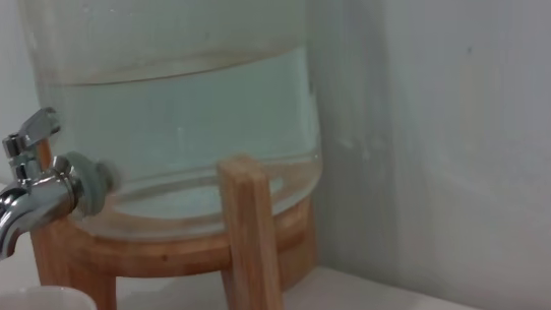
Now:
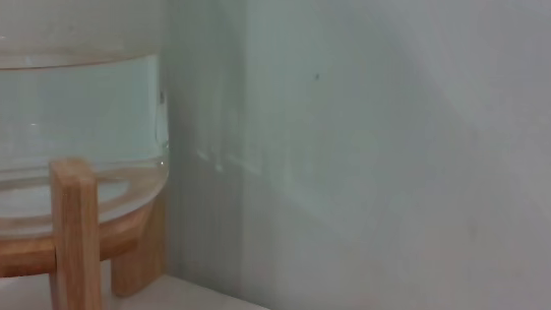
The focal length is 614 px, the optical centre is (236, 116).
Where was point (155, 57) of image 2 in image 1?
[302, 50]
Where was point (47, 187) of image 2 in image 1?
[213, 187]
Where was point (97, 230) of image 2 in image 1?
[272, 225]
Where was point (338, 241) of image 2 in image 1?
[506, 222]
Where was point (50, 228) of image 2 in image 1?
[221, 226]
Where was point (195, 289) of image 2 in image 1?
[351, 279]
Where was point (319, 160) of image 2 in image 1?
[478, 138]
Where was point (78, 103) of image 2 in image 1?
[235, 102]
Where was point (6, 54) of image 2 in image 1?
[166, 62]
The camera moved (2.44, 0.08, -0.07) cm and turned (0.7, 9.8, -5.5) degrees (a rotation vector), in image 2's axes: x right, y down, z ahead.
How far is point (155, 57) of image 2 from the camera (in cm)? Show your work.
Same point in image 1: (302, 50)
Lens distortion: small
Without the rotation = (302, 50) rotated by (-0.7, -9.8, 5.5) degrees = (202, 59)
Parallax in x = 202 - 155 = 47 px
Pixels from centre = 202 - 236 = -34 px
Depth = (focal length * move right - pixels from centre * move ahead) / parallax = (614 * 2.44 - (-34) * (-0.07)) / 47 = (1498.16 - 2.38) / 47 = 1495.78 / 47 = 31.8 cm
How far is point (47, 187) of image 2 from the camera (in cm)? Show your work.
Same point in image 1: (213, 187)
Lens distortion: small
Without the rotation = (213, 187) rotated by (-0.7, -9.8, 5.5) degrees = (99, 189)
Parallax in x = 99 - 47 = 52 px
Pixels from centre = 99 - 236 = -137 px
Depth = (focal length * move right - pixels from centre * move ahead) / parallax = (614 * 2.44 - (-137) * (-0.07)) / 52 = (1498.16 - 9.59) / 52 = 1488.57 / 52 = 28.6 cm
